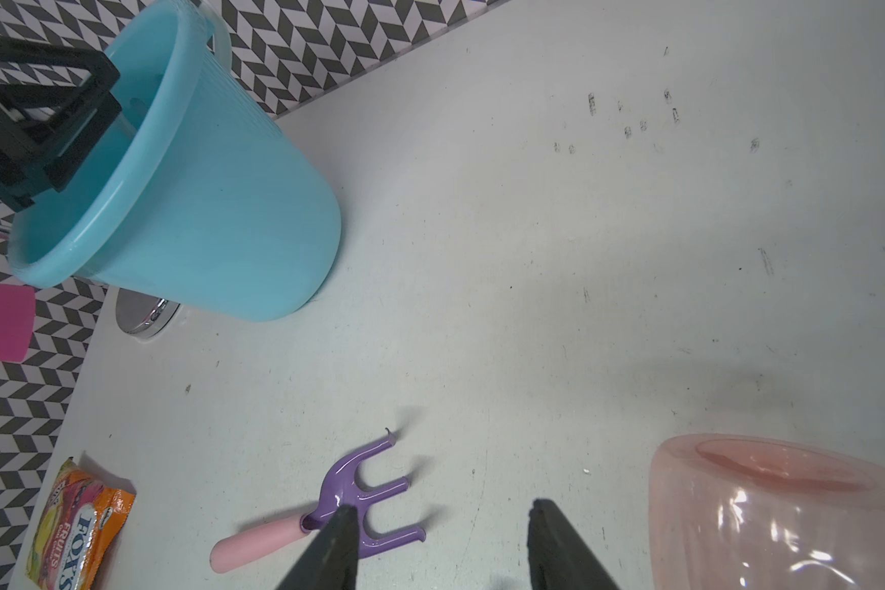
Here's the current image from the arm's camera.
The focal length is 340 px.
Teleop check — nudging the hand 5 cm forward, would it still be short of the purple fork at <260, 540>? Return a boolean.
True
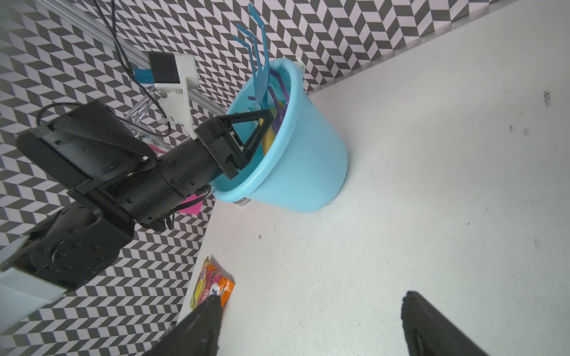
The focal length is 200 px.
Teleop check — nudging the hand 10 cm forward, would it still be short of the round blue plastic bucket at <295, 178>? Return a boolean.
True
